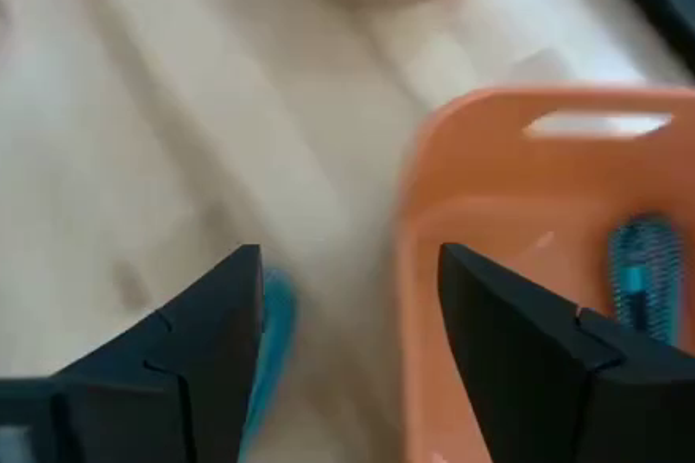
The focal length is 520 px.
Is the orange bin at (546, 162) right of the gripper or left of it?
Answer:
Right
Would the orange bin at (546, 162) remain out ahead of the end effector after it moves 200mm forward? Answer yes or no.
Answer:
No
